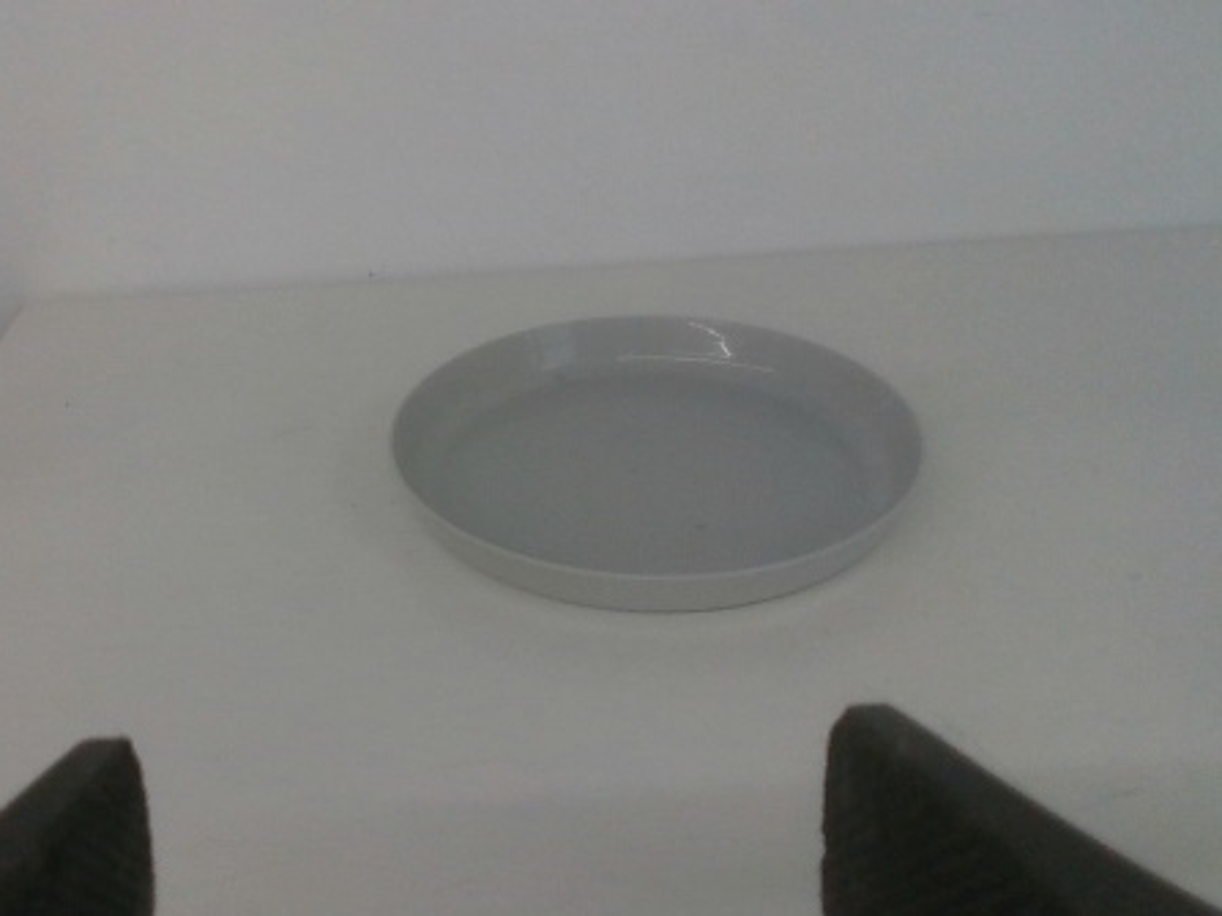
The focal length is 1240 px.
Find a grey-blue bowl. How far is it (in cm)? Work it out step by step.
Position in the image: (662, 455)
Endpoints: (397, 463), (919, 463)
Apparent span = 919 - 397 = 522 px
Real span ≈ 18.3 cm
Distance from the camera = focal length · real span / apparent span = 1240 · 18.3 / 522 = 43.5 cm
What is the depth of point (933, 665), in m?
0.36
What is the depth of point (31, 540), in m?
0.45
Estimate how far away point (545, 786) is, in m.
0.33
